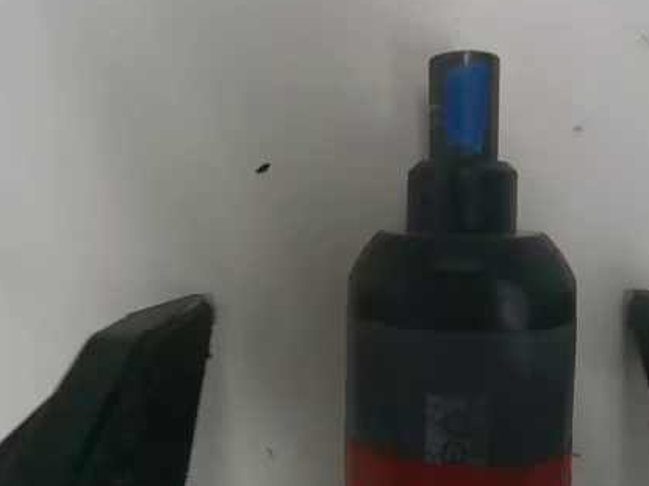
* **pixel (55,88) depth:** 11.7cm
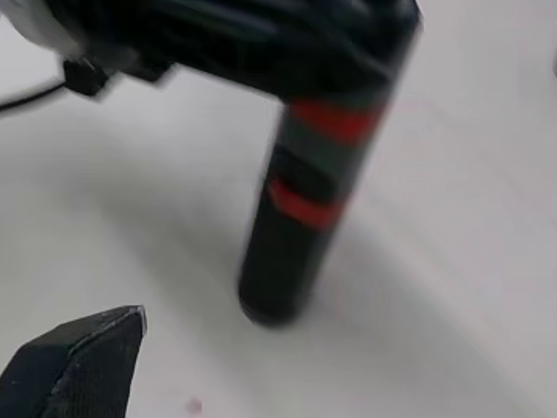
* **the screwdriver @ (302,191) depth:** 21.7cm
